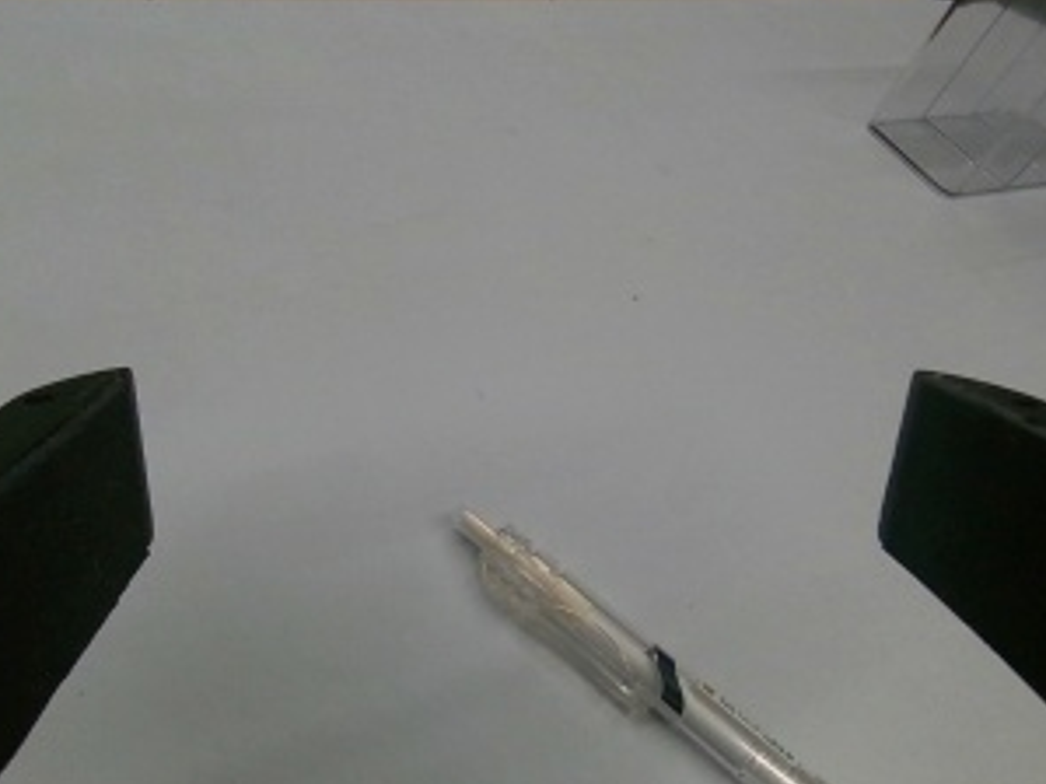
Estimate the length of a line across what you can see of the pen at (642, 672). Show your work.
Physical span: about 1.7 cm
Edges: (616, 705), (662, 648)
Span in the image = sqrt((662 - 616)^2 + (705 - 648)^2) = 73 px
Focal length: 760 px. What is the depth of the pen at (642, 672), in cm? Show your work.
Depth = focal length * physical span / span in the image = 760 * 1.7 / 73 = 17.7 cm
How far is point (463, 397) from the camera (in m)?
0.217
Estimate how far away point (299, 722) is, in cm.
15.5
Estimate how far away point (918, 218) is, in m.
0.335
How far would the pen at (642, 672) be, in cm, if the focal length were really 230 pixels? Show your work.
Depth = focal length * physical span / span in the image = 230 * 1.7 / 73 = 5.4 cm
